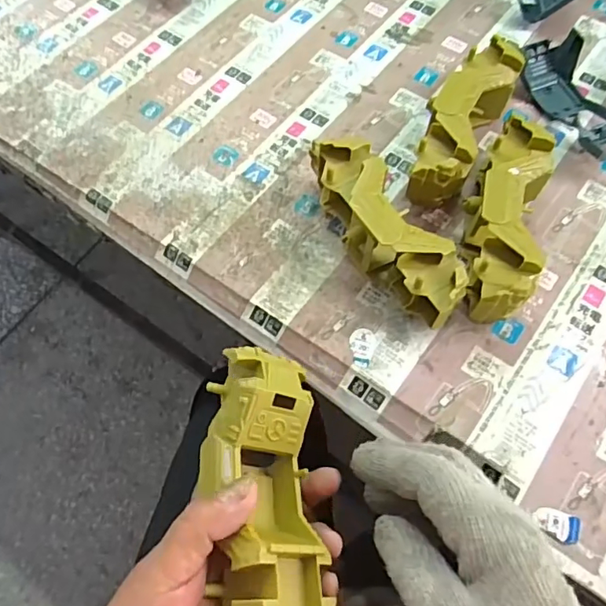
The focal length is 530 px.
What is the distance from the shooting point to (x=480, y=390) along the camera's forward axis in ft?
1.265

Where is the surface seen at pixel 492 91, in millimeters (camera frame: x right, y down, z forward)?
(158, -176, 442)

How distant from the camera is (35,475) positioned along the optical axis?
106.3 cm

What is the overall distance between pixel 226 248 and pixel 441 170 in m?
0.182

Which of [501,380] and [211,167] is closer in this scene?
[501,380]

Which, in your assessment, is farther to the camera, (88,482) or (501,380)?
(88,482)

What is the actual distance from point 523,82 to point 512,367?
0.910 ft

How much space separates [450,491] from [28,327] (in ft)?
3.797

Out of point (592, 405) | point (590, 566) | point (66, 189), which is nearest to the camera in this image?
point (590, 566)

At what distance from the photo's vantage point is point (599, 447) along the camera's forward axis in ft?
1.212

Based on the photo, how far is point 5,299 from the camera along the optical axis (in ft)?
4.030

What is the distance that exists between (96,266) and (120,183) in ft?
2.774

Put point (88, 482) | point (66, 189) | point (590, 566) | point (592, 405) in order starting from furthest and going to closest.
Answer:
point (88, 482)
point (66, 189)
point (592, 405)
point (590, 566)

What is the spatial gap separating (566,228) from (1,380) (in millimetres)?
1144

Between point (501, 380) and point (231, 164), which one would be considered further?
point (231, 164)

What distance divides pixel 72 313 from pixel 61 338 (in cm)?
6.4

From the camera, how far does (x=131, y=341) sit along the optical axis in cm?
116.8

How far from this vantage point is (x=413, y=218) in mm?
445

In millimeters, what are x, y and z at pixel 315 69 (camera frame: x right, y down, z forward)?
(13, -234, 532)

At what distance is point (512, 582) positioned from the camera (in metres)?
0.246

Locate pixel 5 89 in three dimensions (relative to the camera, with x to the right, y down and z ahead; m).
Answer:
(-0.301, -0.216, 0.536)

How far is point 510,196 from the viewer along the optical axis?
389mm

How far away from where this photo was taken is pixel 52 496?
1.047 metres
